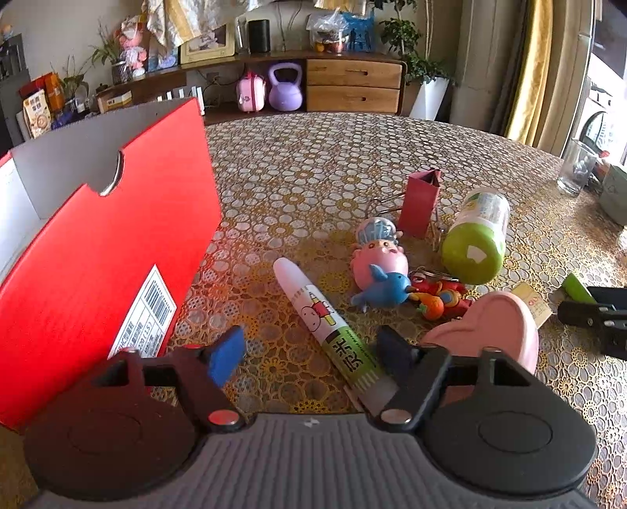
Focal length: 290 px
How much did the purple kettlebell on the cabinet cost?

I can't tell its price from a photo.

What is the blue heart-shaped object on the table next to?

The heart-shaped object is pink, not blue; it's beside the small toys.

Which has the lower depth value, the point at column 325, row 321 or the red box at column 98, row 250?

The red box is closest.

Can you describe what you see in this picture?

My black gripper is over a table with a gold patterned cover, holding a red box, a white and pink tube, small colorful toys, a green-capped bottle and a pink heart-shaped item, with a wooden cabinet and plants in the background.

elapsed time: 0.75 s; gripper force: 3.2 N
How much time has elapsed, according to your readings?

0.75 s

